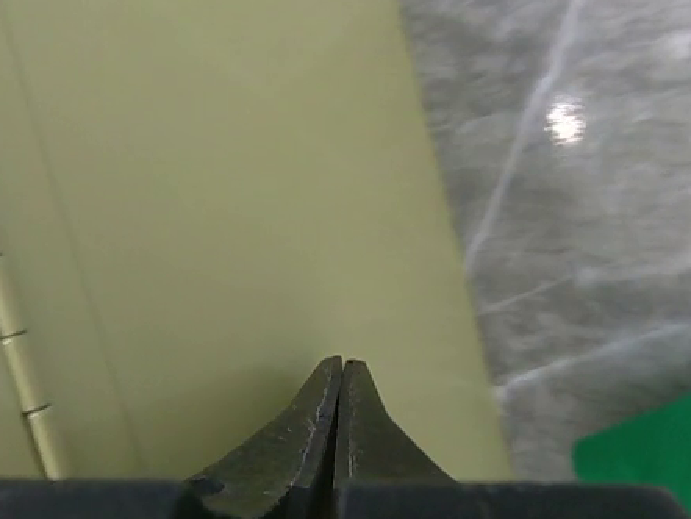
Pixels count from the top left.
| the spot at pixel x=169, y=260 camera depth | 5.1 inches |
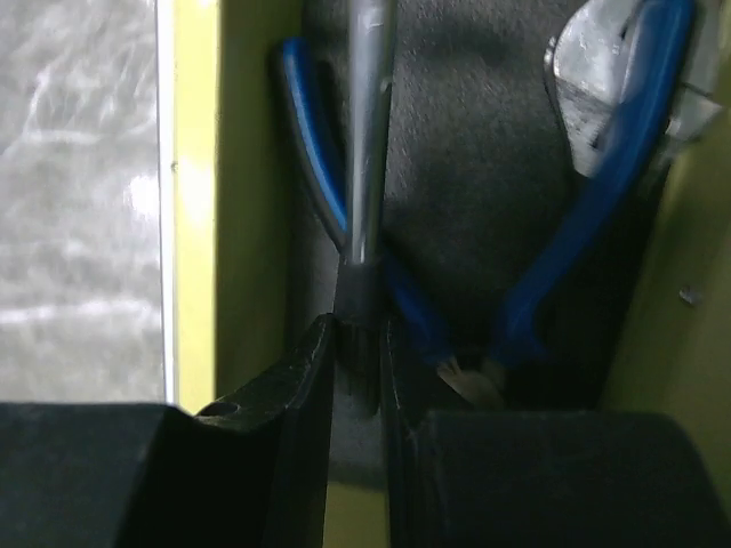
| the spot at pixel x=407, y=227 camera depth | 6.3 inches |
